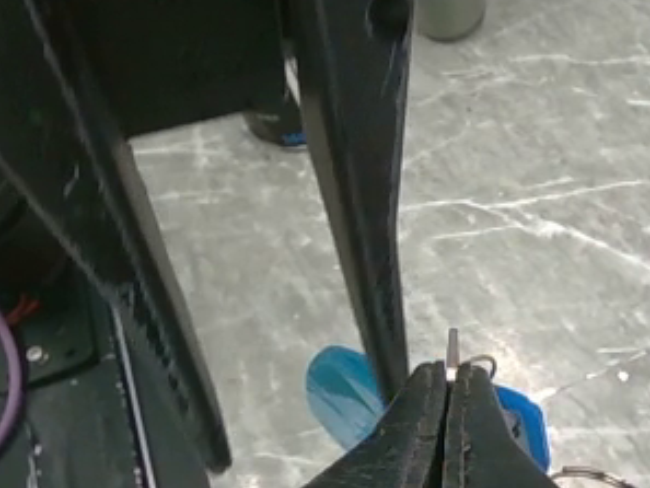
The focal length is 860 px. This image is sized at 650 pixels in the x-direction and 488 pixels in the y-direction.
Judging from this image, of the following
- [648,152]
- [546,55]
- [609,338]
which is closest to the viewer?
[609,338]

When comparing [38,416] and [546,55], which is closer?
[38,416]

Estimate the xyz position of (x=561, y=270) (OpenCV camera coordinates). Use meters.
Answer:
(0.156, 0.017, 0.554)

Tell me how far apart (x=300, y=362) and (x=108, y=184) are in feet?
1.39

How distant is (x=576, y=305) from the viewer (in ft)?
1.76

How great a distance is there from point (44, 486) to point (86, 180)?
0.46 meters

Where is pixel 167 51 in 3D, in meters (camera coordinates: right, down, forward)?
(-0.030, -0.038, 0.179)

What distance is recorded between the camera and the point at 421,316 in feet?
1.85

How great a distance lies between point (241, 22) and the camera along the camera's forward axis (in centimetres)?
17.7

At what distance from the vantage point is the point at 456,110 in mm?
663

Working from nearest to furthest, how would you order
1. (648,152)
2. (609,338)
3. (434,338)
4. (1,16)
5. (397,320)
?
(1,16), (397,320), (609,338), (434,338), (648,152)

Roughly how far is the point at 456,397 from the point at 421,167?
52.1cm

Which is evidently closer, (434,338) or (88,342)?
(434,338)

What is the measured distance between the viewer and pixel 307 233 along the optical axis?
629mm

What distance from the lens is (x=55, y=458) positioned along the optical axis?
571 mm

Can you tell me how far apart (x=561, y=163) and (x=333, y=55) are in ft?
1.61

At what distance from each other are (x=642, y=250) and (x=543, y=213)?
7.4 cm

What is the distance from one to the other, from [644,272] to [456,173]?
6.24 inches

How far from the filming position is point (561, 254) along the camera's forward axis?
0.56 meters

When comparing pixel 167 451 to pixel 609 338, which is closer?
pixel 609 338

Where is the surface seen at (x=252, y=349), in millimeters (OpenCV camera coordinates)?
(-46, 70, 583)

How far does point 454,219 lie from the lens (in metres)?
0.60

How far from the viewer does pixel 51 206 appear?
0.493ft
